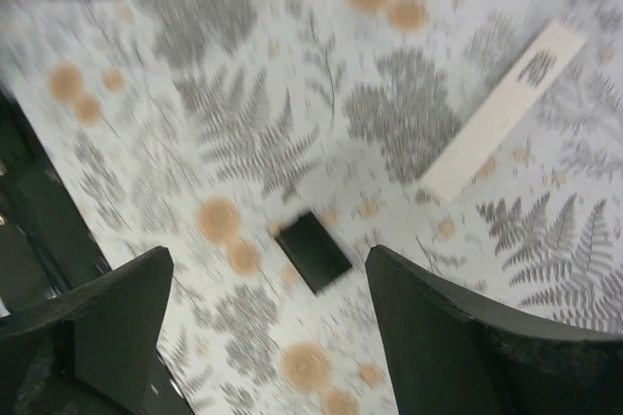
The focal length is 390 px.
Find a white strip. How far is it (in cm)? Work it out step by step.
Location: (505, 112)
Edge pixels: (433, 192), (571, 28)
Apparent span = √((571 − 433)² + (192 − 28)²) = 214 px
Physical span ≈ 15.3 cm
Distance from the camera = focal length × physical span ÷ apparent span = 390 × 15.3 ÷ 214 = 27.9 cm
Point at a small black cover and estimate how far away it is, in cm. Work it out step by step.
Location: (314, 251)
Edge pixels: (291, 224), (334, 280)
Apparent span = √((334 − 291)² + (280 − 224)²) = 71 px
Physical span ≈ 5.9 cm
Distance from the camera = focal length × physical span ÷ apparent span = 390 × 5.9 ÷ 71 = 32.4 cm
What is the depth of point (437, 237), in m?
0.309
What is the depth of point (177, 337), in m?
0.349
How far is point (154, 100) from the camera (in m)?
0.366
